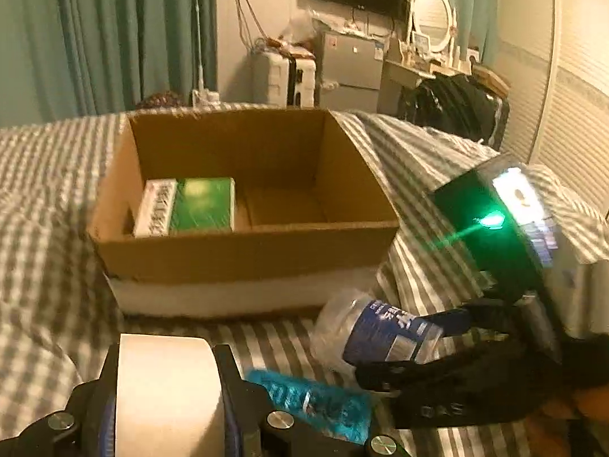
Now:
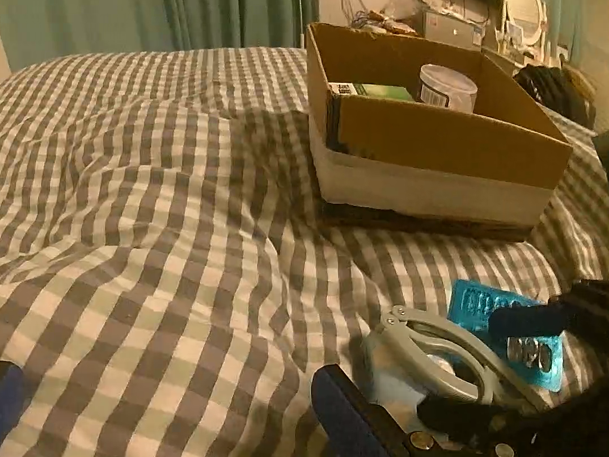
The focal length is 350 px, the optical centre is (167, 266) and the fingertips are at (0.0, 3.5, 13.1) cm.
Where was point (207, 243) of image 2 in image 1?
[8, 369]
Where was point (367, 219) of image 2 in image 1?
[165, 322]
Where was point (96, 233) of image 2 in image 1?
out of view
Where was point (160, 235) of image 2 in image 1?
out of view
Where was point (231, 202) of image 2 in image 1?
[32, 327]
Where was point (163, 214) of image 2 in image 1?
out of view
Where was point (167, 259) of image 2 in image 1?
out of view
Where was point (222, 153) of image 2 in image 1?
[35, 274]
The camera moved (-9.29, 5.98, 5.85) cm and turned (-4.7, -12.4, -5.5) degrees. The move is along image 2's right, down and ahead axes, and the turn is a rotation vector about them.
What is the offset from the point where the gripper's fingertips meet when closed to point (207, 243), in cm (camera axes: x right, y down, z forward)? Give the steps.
Match in image 1: (8, 369)
Lens distortion: too large to triangulate
Depth ≈ 19.7 cm
Right of the camera = (x − centre x) × depth ÷ focal length = (207 − 167) × 19.7 ÷ 350 = 2.3 cm
Down from the camera = (y − centre y) × depth ÷ focal length = (243 − 266) × 19.7 ÷ 350 = -1.3 cm
From the fingertips = (right, down, depth) − fingertips = (2.3, -1.3, 19.7) − (0.0, 3.5, 13.1) = (2.3, -4.8, 6.6) cm
Between the fingers? no
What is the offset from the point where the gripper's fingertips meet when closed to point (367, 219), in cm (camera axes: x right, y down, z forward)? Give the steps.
Match in image 1: (165, 322)
Lens distortion: too large to triangulate
Depth ≈ 23.1 cm
Right of the camera ≈ 15.1 cm
Down from the camera ≈ -3.5 cm
From the fingertips = (right, down, depth) − fingertips = (15.1, -3.5, 23.1) − (0.0, 3.5, 13.1) = (15.1, -7.0, 10.0) cm
Between the fingers? no
